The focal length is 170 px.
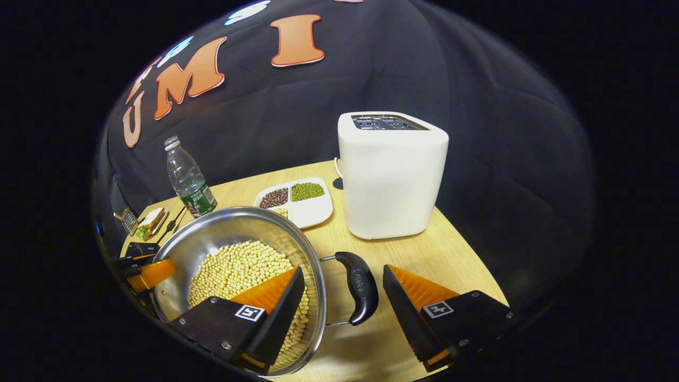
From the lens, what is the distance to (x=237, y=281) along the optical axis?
161mm

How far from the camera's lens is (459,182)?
54.0 centimetres

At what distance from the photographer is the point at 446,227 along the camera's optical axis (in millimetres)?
213

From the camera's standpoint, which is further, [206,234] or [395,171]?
[206,234]

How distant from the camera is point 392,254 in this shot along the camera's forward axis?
0.192 m

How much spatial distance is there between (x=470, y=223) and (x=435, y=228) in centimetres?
48.2

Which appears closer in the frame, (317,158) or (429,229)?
(429,229)

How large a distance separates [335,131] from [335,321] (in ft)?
1.735

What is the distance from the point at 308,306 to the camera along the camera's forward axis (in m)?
0.131

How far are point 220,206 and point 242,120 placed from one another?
0.979 feet

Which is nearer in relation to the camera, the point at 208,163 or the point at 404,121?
the point at 404,121

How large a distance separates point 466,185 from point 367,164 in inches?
22.81

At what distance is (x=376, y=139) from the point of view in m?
0.136

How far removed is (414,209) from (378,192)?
0.050m

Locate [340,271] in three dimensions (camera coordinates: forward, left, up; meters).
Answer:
(0.181, 0.000, -0.101)

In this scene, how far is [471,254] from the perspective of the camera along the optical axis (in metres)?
0.163

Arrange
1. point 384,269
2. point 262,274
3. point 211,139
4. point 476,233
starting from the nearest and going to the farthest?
point 384,269, point 262,274, point 211,139, point 476,233

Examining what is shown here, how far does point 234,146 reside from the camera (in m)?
0.448

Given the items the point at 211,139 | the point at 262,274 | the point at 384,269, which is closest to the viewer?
the point at 384,269

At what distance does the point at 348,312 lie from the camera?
134mm

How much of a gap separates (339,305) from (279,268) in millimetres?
85

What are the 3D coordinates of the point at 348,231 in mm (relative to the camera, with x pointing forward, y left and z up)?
(237, -11, -59)

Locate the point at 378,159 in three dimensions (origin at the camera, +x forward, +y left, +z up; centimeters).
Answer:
(14.5, -3.4, 3.5)
